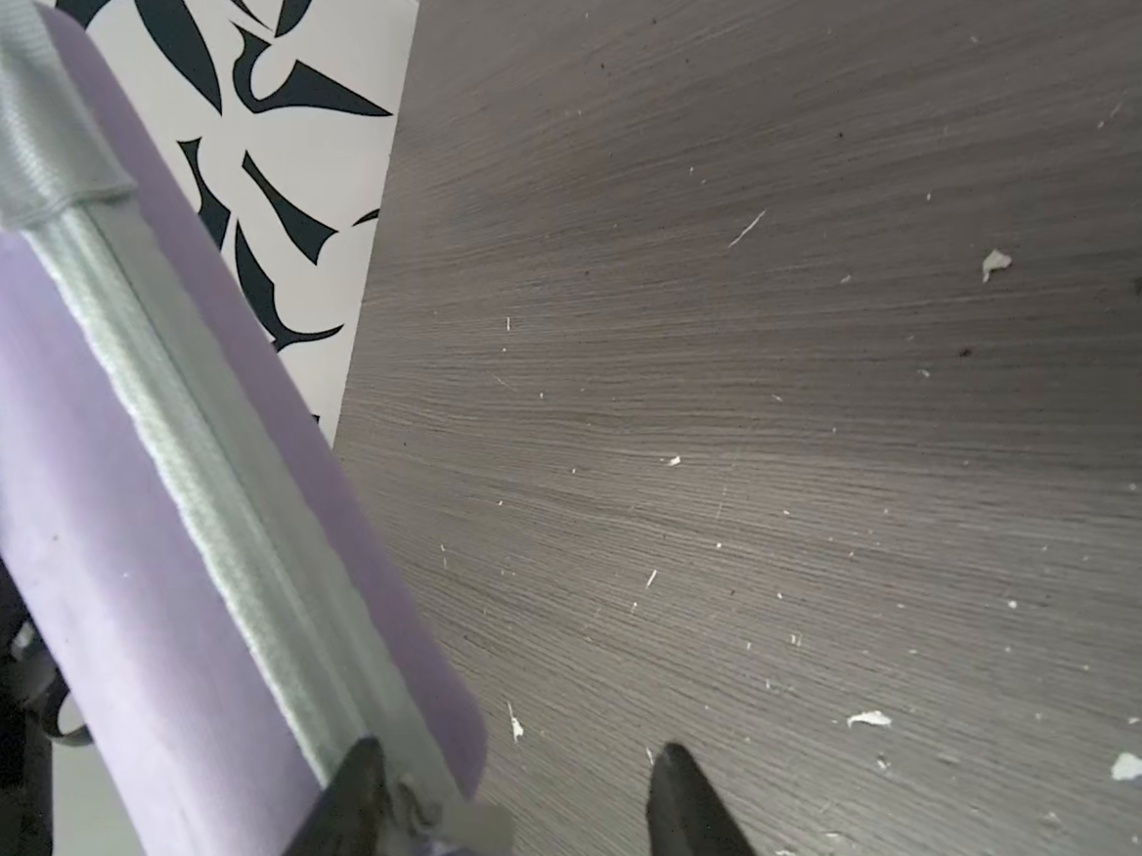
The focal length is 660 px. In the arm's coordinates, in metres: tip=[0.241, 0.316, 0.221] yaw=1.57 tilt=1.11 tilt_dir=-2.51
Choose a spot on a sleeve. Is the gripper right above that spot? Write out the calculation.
Sleeve: pixel (112, 457)
Spot straight below the gripper: (1015, 707)
Gap right in the image ~ -0.034 m
Gap up in the image ~ 0.041 m
Image right, in the arm's axes = (cos(yaw), sin(yaw)) = (cos(1.57), sin(1.57)) = (0.001, 1.000)
Image up, in the arm's axes = (-sin(yaw), cos(yaw)) = (-1.000, 0.001)
Move = gap right * image right + gap up * image up = -0.034 * (0.001, 1.000) + 0.041 * (-1.000, 0.001) = (-0.041, -0.034) m
Target = tip + move = (0.241, 0.316) + (-0.041, -0.034) = (0.200, 0.282) m
Length of the move = sqrt((-0.041)**2 + (-0.034)**2) = 0.053 m
Lined up (within 0.02 m)? 0.053 >= 0.02, so no
